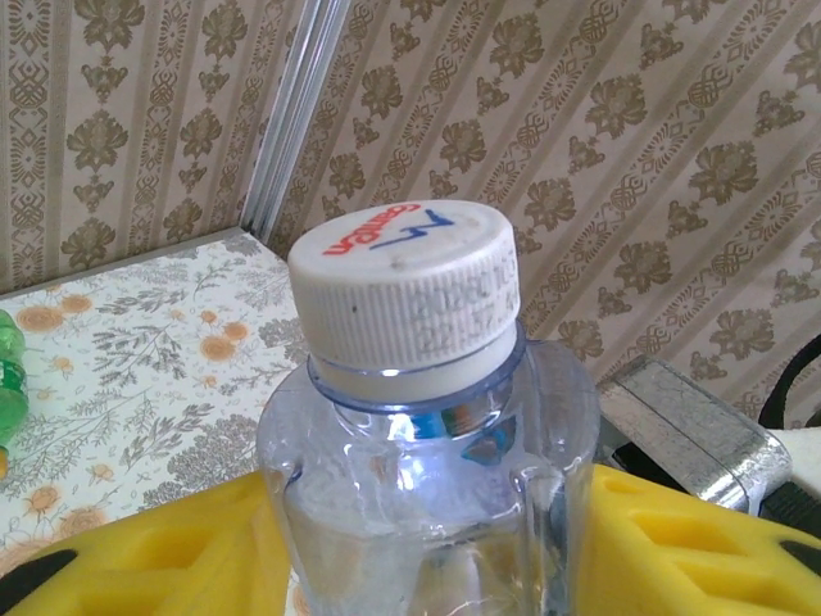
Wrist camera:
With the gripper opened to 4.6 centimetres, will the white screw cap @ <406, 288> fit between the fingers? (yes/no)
Yes.
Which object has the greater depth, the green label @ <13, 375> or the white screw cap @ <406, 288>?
The green label.
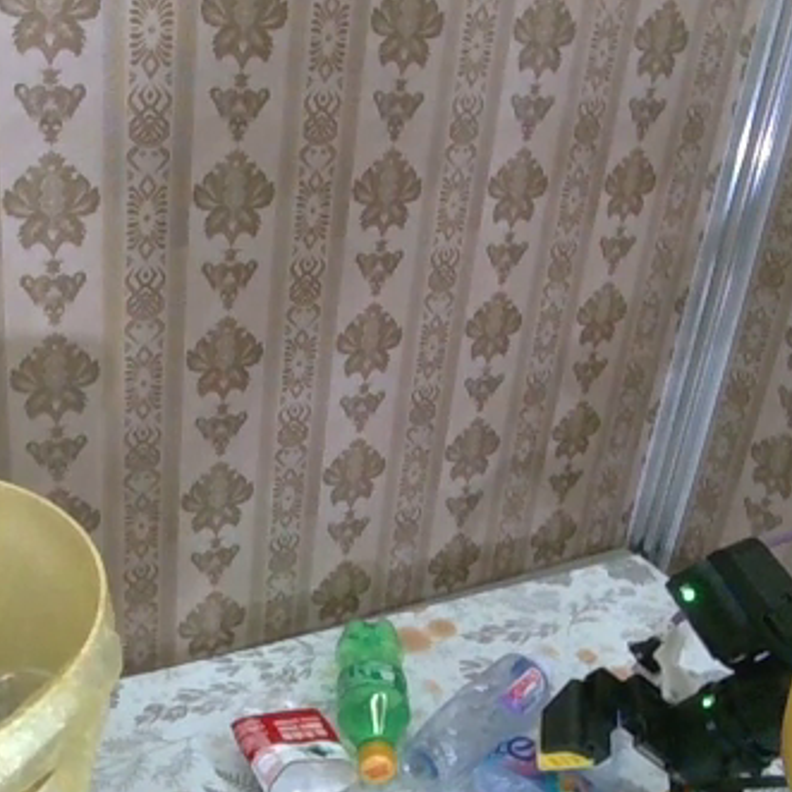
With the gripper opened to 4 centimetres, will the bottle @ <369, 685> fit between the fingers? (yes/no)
No.
